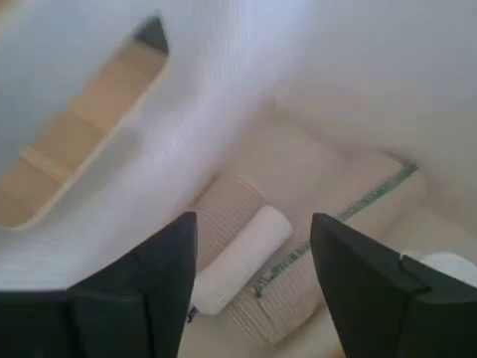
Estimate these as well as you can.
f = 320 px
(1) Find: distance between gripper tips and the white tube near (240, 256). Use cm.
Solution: 11.1 cm from the fingertips.
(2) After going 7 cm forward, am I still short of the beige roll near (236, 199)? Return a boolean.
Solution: True
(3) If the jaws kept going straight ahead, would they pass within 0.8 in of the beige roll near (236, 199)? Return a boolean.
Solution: False
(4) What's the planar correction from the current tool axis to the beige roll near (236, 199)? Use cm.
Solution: It's 0.2 cm to the left and 4.2 cm down in the gripper's frame.
